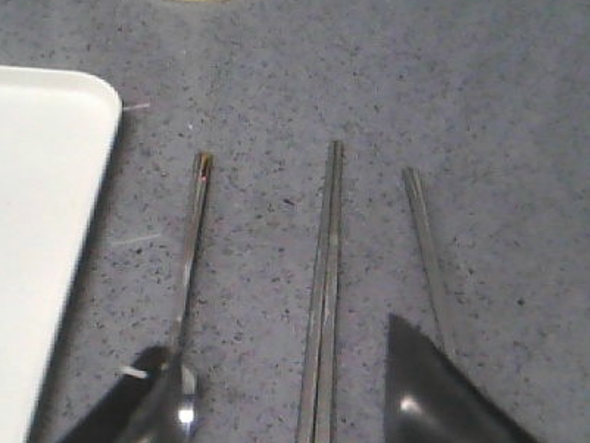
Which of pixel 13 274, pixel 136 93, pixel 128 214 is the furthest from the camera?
pixel 136 93

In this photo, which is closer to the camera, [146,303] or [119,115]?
[146,303]

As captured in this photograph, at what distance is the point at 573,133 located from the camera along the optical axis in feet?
1.449

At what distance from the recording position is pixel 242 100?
43.9 cm

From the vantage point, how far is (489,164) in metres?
0.418

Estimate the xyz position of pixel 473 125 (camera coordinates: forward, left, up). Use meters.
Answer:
(0.439, -0.107, 0.058)

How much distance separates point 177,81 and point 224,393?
21.6 centimetres

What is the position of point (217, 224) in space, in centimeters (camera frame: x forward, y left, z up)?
(37.3, 4.0, -0.2)

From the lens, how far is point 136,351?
0.320 meters

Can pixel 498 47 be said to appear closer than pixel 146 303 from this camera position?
No

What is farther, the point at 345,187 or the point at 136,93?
the point at 136,93

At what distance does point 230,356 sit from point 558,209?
0.198 metres

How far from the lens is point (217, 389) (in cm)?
31.2

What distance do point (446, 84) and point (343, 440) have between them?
25.4 centimetres

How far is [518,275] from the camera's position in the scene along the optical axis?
0.365 meters

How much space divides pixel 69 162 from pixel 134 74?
0.086 meters

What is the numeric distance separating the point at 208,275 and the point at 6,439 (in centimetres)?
11.2

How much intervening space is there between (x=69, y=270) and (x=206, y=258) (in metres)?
0.066

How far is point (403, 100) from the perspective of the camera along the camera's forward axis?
451mm

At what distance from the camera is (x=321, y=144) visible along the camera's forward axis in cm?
41.9

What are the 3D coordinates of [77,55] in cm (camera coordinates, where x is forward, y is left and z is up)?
(45.7, 13.9, 10.6)

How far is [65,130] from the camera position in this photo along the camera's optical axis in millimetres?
408

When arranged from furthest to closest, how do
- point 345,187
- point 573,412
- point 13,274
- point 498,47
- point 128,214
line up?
1. point 498,47
2. point 345,187
3. point 128,214
4. point 13,274
5. point 573,412
